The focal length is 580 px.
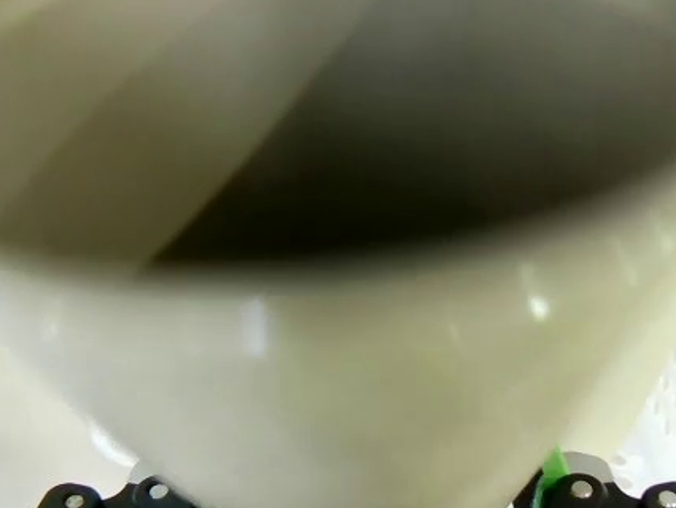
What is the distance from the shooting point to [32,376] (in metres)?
0.278

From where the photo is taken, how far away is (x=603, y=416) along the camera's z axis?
0.743 ft

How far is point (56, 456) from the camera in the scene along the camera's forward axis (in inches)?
11.53

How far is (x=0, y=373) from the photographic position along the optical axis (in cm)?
28.3

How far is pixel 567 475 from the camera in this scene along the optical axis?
0.322 ft
